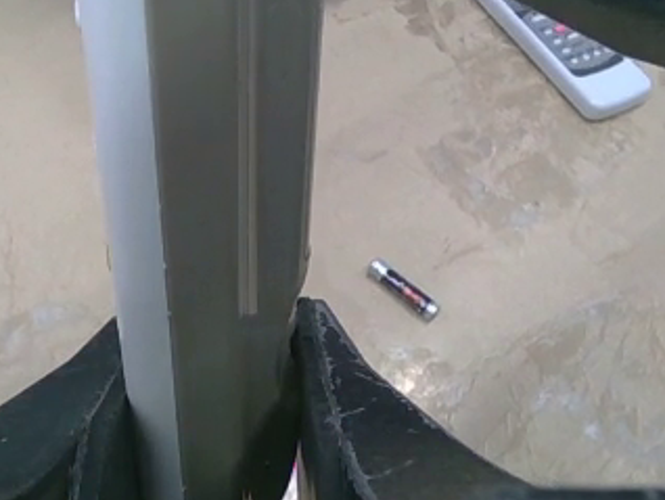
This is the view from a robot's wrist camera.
(1) how far away is the spot at <95, 392> from the spot at <239, 287>
[1] 2.7 cm
[2] 5.9 cm
[3] 12.7 cm
Solution: 1
(2) I want to know how far the spot at <425, 277> is from the camera.
[1] 71.6 cm
[2] 45.4 cm
Solution: 2
(3) The spot at <239, 287> or the spot at <563, 434>, which one's closer?
[1] the spot at <239, 287>
[2] the spot at <563, 434>
Solution: 1
